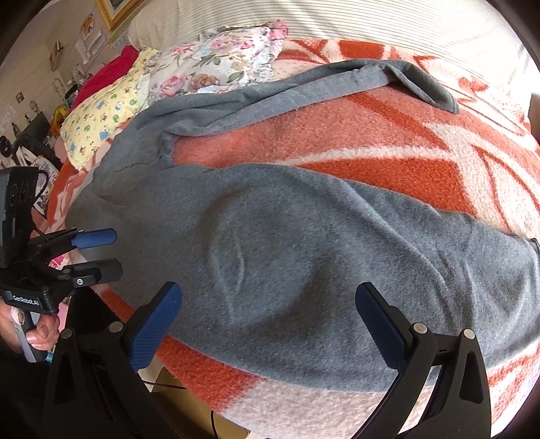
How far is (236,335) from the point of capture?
0.474 feet

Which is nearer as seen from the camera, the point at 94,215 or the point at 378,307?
the point at 378,307

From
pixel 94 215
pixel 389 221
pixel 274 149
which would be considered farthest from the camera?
pixel 94 215

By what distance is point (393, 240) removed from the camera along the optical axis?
13.9cm

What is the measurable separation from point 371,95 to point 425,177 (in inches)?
7.37

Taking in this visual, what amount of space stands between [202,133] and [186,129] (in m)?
0.031

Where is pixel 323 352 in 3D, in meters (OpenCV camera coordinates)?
(0.037, 0.086, 0.116)

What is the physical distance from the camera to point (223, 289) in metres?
0.169

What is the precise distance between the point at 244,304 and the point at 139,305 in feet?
0.453

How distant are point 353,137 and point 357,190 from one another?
0.111 metres

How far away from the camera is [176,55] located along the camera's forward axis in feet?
1.448

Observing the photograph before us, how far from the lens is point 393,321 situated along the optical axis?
0.070 meters

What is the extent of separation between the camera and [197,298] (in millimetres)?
174

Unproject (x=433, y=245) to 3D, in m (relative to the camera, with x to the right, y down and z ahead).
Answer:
(0.131, 0.017, 0.127)

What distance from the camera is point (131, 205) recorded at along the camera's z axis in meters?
0.289

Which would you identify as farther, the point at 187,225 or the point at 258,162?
the point at 258,162

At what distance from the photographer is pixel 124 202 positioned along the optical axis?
11.85 inches
